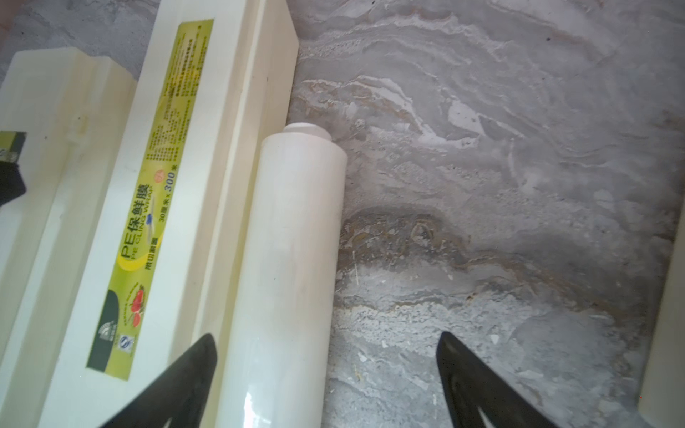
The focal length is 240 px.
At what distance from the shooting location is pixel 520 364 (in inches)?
6.54

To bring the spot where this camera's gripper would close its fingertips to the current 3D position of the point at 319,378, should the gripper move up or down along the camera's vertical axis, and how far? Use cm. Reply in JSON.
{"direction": "down", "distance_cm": 4.4}

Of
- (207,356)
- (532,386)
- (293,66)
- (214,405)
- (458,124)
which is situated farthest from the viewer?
(293,66)

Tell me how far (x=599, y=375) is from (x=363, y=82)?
27.1cm

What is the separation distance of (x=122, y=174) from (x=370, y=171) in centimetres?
18.2

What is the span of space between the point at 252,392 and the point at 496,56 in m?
0.304

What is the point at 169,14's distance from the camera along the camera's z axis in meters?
0.175

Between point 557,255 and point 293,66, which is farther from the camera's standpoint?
point 293,66

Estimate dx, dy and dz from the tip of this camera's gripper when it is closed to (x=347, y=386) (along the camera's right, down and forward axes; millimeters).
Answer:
(14, 76, 91)

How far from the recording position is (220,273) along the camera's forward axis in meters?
0.145

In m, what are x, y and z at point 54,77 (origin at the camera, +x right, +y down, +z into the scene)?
(-0.220, -0.100, 0.192)

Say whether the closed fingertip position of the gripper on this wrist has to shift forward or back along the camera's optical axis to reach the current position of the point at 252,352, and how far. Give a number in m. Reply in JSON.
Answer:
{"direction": "forward", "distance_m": 0.043}

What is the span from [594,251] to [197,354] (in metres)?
0.249

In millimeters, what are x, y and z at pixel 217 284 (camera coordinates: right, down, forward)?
(-66, 41, 144)

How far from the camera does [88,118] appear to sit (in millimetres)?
189

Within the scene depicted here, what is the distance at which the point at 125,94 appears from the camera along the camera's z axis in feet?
0.663

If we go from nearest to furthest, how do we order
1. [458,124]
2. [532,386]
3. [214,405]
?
[214,405] < [532,386] < [458,124]

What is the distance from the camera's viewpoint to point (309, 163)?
0.157 metres

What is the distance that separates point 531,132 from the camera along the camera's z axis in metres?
0.194

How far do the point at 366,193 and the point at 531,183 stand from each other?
127 millimetres

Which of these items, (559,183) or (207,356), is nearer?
(207,356)

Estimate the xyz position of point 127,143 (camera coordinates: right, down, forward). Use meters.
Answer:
(-0.135, -0.042, 0.161)

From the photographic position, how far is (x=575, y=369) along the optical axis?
6.27 inches

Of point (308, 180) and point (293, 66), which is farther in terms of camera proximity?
point (293, 66)

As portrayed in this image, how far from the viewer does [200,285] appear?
0.137 meters

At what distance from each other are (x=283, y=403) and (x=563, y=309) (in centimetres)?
19.6

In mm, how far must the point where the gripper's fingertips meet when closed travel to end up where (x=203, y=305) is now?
83
